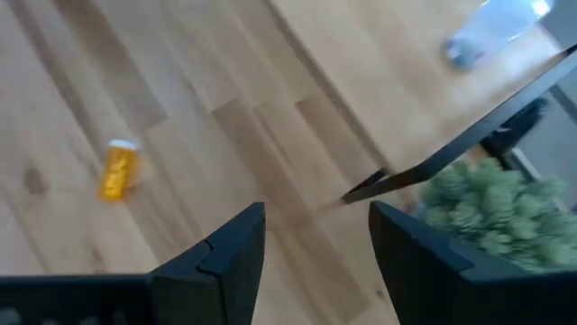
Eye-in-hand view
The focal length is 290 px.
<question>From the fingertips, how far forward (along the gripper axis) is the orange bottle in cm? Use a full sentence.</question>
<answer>The orange bottle lies ahead of the gripper tips, along the gripper axis, by 19.6 cm.</answer>
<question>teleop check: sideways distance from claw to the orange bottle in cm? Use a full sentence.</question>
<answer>To be in line with the orange bottle, the fingertips should slide 19.6 cm left.</answer>
